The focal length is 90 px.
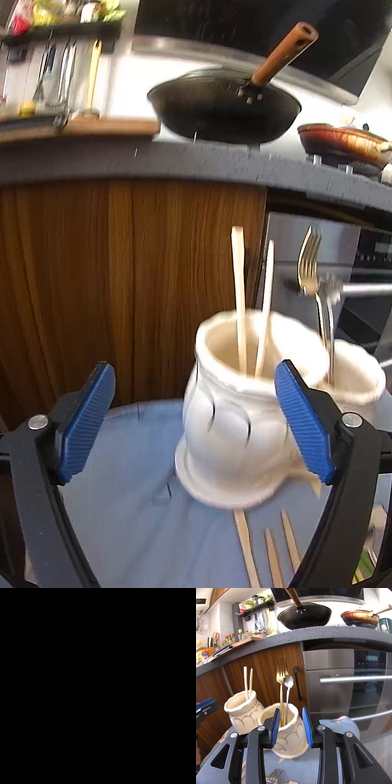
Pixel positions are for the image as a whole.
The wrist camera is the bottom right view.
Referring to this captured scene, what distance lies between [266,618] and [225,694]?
2.691 feet

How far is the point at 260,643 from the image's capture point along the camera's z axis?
1.039 ft

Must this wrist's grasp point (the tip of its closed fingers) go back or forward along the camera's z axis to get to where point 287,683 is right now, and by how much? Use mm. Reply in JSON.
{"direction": "forward", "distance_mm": 71}

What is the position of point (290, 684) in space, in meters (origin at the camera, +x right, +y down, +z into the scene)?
(-0.007, -0.003, 0.196)

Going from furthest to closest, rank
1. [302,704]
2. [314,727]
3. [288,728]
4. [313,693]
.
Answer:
1. [302,704]
2. [313,693]
3. [288,728]
4. [314,727]

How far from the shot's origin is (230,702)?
183mm

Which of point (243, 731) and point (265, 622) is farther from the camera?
point (265, 622)

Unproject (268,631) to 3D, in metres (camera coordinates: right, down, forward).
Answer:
(-0.261, -0.560, 0.809)

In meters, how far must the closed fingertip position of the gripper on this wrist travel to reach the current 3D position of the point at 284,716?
0.072

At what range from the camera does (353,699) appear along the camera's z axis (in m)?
0.366

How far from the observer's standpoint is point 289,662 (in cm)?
35.9

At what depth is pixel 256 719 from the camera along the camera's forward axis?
166 millimetres

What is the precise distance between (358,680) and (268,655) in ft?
1.216

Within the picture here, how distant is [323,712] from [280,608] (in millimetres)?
1002

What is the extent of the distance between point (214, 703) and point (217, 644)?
0.916 metres

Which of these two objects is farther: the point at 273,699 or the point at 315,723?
the point at 273,699

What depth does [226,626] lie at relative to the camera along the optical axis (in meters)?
0.656

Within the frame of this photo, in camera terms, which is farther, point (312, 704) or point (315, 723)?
point (312, 704)

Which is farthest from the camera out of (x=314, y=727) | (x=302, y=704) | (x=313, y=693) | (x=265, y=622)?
(x=265, y=622)

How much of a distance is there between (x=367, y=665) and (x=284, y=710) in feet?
1.205

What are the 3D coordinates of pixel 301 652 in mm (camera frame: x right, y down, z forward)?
(29, -126, 338)

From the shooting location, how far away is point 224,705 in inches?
17.09

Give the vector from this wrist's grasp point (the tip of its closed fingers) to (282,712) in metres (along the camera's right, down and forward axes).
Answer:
(-0.023, 0.018, 0.062)

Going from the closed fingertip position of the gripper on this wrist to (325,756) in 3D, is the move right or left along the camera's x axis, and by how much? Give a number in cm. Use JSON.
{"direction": "right", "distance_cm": 2.2}

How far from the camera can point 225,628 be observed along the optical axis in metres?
0.652

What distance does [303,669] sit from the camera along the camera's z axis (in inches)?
14.25

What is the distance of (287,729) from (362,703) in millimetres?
415
